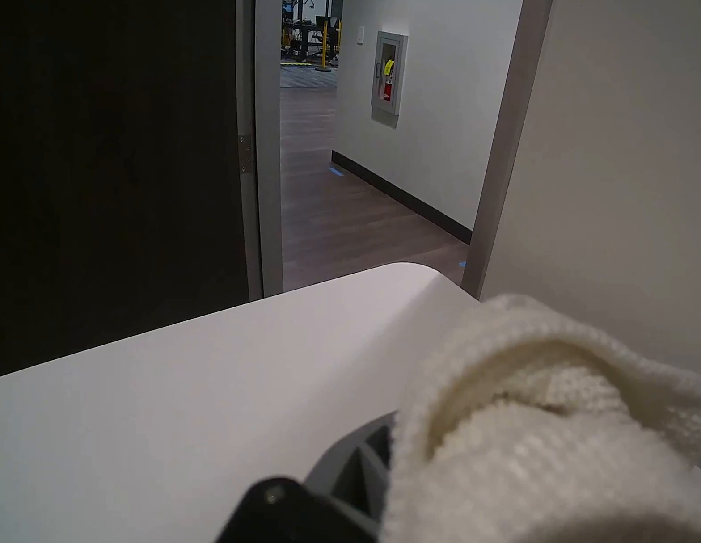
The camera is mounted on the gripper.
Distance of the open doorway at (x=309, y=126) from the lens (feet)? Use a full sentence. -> The z-distance from the camera to the open doorway at (x=309, y=126) is 15.6 feet.
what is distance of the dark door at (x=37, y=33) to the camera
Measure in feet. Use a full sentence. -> The dark door at (x=37, y=33) appears at a camera distance of 2.7 feet.
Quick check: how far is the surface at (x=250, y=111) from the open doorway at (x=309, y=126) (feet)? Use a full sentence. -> A straight line from the surface at (x=250, y=111) to the open doorway at (x=309, y=126) would be 12.1 feet long.
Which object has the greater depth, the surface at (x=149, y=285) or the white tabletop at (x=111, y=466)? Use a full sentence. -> Seen from the camera, of the surface at (x=149, y=285) and the white tabletop at (x=111, y=466) the further one is the surface at (x=149, y=285).
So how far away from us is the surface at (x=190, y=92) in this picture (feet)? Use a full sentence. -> The surface at (x=190, y=92) lies at roughly 3.6 feet from the camera.
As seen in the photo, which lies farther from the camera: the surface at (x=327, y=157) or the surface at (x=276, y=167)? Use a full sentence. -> Depth comparison of the surface at (x=327, y=157) and the surface at (x=276, y=167): the farther is the surface at (x=327, y=157).
